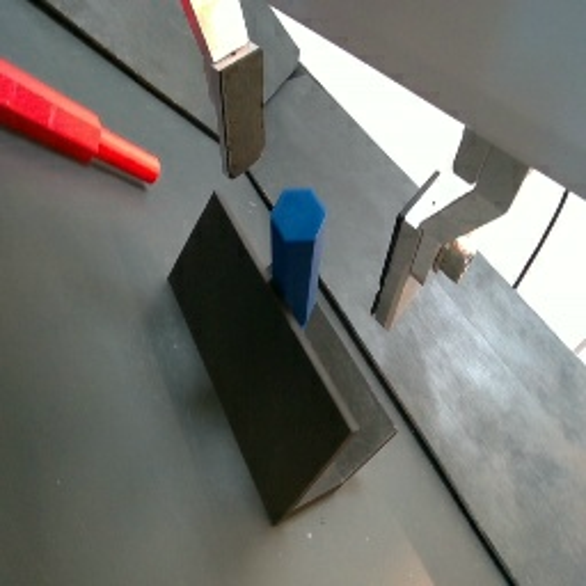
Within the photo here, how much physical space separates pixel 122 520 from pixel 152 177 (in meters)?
0.189

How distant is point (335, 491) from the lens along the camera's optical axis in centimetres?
19.6

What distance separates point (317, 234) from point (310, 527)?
0.102 meters

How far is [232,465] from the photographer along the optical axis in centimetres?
15.5

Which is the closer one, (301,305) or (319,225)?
(319,225)

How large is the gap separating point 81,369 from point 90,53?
0.326 metres

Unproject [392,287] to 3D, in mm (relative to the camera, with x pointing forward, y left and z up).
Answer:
(112, -33, 2)

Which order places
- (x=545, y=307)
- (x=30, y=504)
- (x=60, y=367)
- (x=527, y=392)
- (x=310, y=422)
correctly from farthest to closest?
(x=545, y=307) → (x=527, y=392) → (x=310, y=422) → (x=60, y=367) → (x=30, y=504)

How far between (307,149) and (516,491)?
0.402 metres

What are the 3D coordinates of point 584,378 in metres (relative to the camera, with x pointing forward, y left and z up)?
(0.369, -0.310, -0.065)

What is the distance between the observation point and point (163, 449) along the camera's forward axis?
135 mm

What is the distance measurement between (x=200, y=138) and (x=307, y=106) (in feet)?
0.686

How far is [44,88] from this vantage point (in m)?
0.196

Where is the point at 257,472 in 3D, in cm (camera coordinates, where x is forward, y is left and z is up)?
(15.8, 1.3, -5.9)

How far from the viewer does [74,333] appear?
5.44 inches

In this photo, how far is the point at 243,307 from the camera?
0.568 feet

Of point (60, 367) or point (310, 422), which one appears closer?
point (60, 367)

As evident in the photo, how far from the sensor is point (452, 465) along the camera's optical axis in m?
0.325

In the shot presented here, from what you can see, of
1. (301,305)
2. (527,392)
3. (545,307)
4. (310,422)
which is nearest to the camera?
(310,422)

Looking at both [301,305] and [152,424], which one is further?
[301,305]

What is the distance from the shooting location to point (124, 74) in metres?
0.393

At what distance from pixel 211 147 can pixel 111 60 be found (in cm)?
13.3

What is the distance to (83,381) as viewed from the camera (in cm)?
12.8
